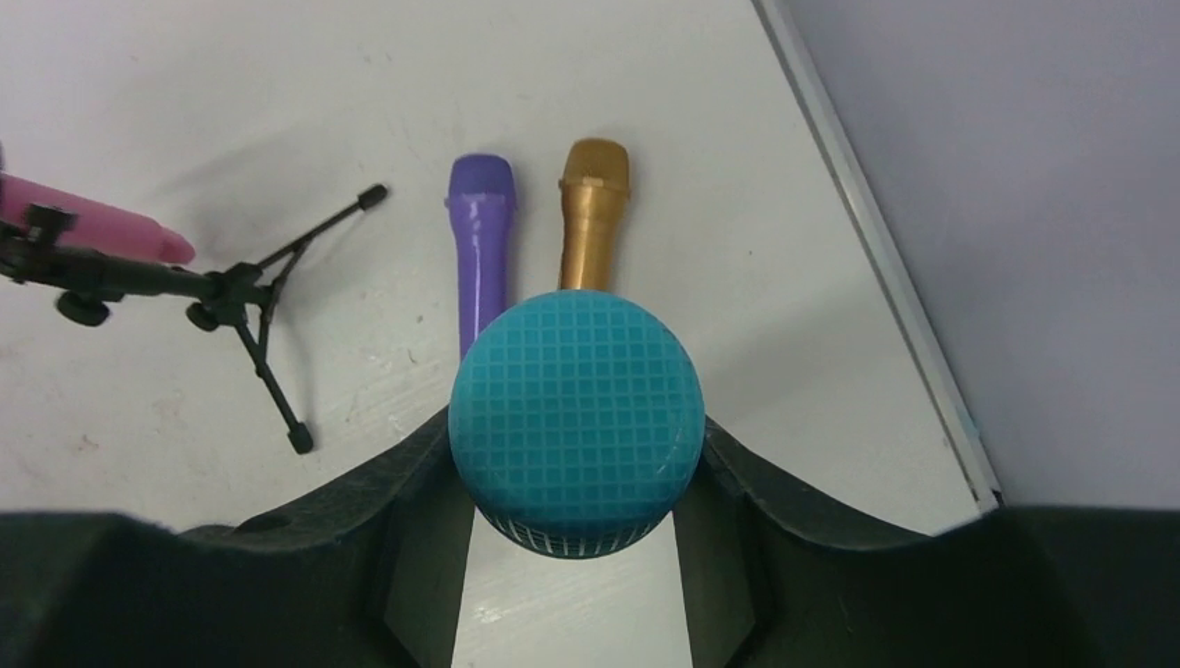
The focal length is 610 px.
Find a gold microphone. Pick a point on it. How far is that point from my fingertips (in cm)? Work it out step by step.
Where the fingertips would meet: at (573, 407), depth ≈ 14.9 cm
Gold microphone: at (596, 180), depth ≈ 39.4 cm
Ahead = object depth - fingertip depth = 39.4 - 14.9 = 24.5 cm
Right of the fingertips ≈ 1.0 cm
Down from the fingertips ≈ -11.8 cm
Total distance = √(ahead² + right² + down²) = √(24.5² + 1.0² + (-11.8)²) = 27.2 cm
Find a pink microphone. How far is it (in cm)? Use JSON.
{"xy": [112, 230], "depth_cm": 35.9}
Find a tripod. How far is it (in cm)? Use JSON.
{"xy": [96, 277], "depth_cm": 28.6}
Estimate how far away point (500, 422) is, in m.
0.100
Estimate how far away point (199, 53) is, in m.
0.455
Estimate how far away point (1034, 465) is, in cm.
40.8
